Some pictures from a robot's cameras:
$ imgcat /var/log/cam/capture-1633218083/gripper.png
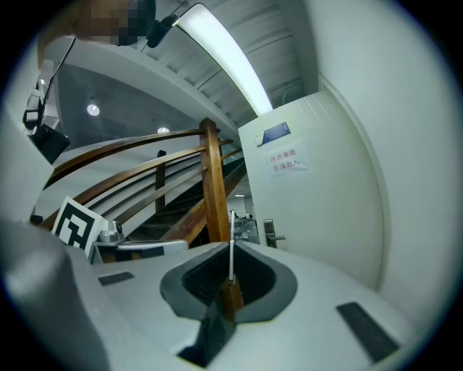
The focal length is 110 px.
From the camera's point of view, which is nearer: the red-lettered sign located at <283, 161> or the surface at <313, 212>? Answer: The surface at <313, 212>.
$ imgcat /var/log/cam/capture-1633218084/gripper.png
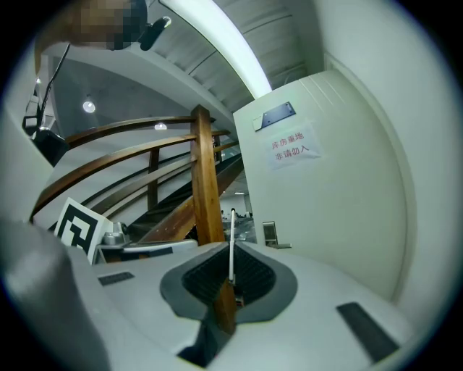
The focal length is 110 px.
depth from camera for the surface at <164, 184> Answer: 1.825 m.
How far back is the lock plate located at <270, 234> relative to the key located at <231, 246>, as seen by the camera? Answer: 0.456 m.
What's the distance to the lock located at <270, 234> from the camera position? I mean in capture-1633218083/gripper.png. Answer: 0.712 m.
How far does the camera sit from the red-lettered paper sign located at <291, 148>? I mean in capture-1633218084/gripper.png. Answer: 0.534 m.
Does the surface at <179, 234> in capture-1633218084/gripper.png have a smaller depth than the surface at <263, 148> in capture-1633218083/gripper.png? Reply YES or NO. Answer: YES.
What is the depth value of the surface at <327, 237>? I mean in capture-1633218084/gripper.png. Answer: 0.394 m.
